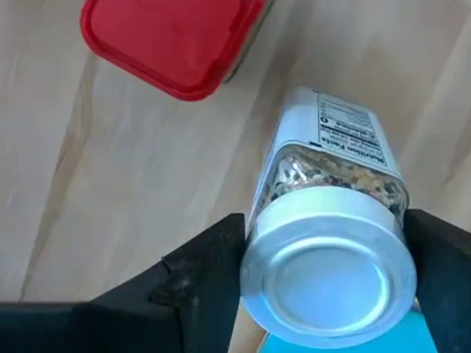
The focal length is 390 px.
Q: Suppose the photo fades out column by column, beginning on the right. Is the teal cloth at (399, 352) gone before the middle of the picture?
A: Yes
Q: If the teal cloth at (399, 352) were shoved to the right across the picture, would it head toward the middle or the edge?
A: The edge
